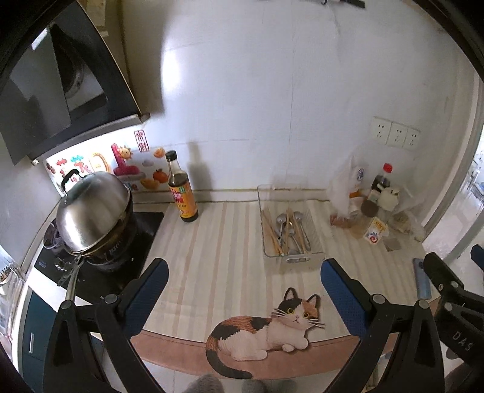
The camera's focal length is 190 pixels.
Query: How wide is the soy sauce bottle, so I know how far to open the claw?
Result: Looks like 0.062 m.
Query: Can you tell how far the steel-lidded wok is from the camera?
Result: It's about 0.351 m away.
Query: In terms of depth, which comes first from the camera: the soy sauce bottle or the cat-shaped mat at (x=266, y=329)?
Result: That's the cat-shaped mat.
